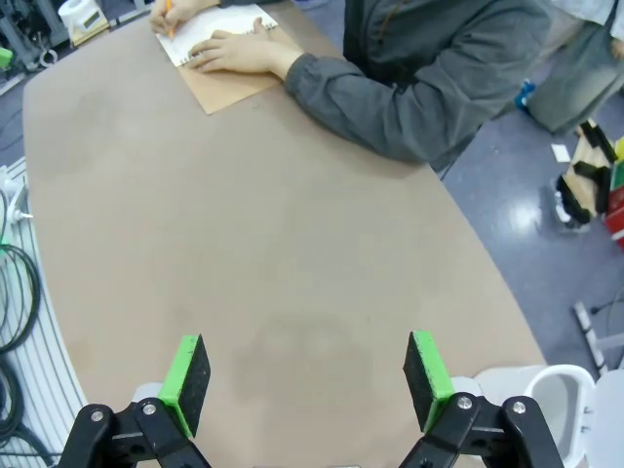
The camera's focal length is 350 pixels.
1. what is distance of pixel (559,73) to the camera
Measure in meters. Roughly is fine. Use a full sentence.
Looking through the camera, pixel (559,73) is about 1.35 m away.
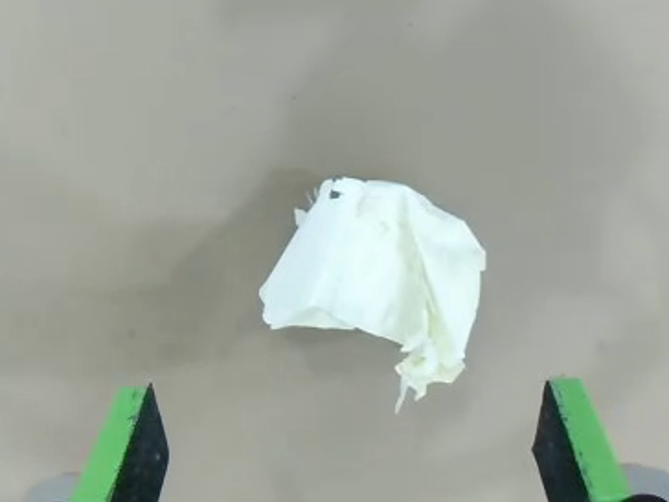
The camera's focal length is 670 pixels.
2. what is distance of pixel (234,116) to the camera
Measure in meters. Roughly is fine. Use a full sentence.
Looking through the camera, pixel (234,116) is about 0.20 m away.
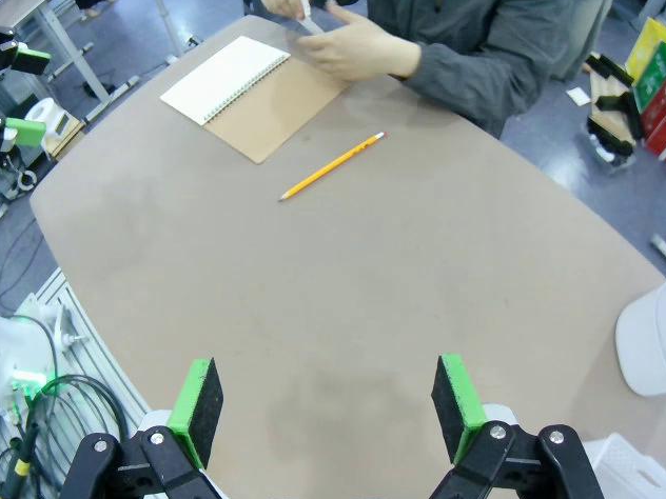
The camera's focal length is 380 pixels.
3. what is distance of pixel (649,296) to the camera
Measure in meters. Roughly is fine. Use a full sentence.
Looking through the camera, pixel (649,296) is about 0.35 m away.
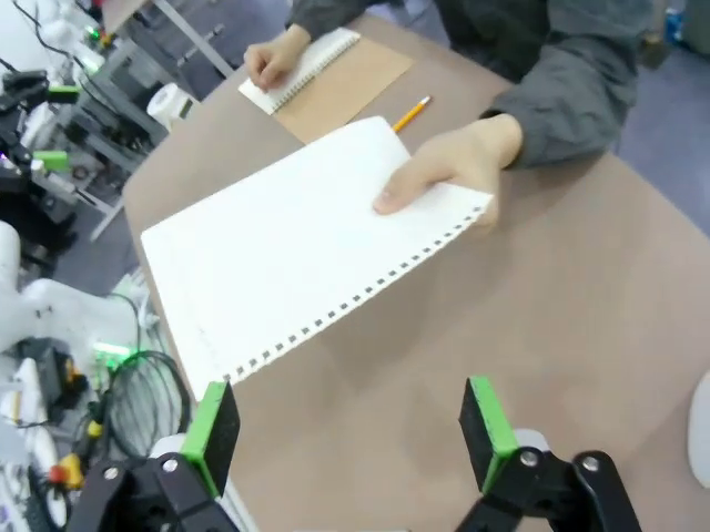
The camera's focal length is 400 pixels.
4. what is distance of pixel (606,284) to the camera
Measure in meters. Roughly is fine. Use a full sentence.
Looking through the camera, pixel (606,284) is about 0.35 m away.
